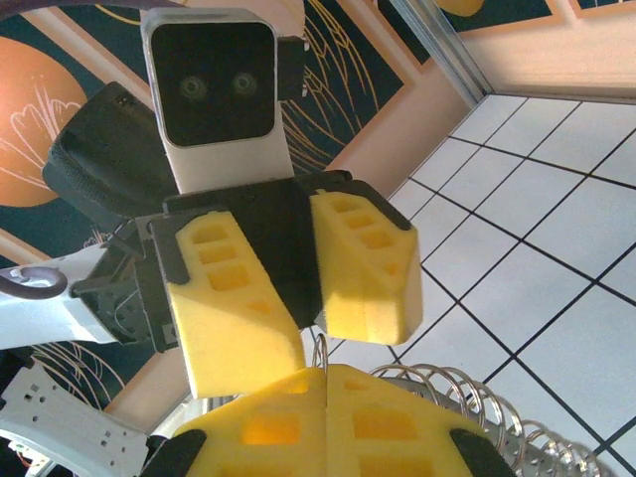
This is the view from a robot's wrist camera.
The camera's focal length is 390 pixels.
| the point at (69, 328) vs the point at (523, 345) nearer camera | the point at (69, 328) |
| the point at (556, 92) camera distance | 0.58 m |
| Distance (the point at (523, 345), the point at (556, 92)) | 0.41 m |
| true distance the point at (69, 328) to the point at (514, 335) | 0.38 m |
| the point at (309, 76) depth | 0.67 m |
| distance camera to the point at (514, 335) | 0.38 m |
